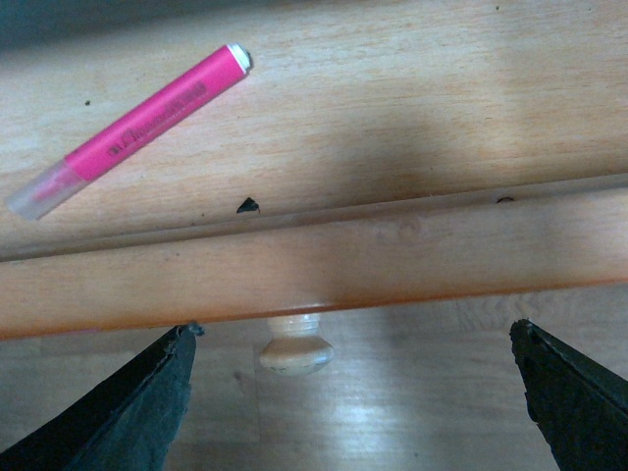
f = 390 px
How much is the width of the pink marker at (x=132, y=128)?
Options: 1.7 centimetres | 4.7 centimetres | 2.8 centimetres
1.7 centimetres
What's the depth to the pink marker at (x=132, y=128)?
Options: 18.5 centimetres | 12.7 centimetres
18.5 centimetres
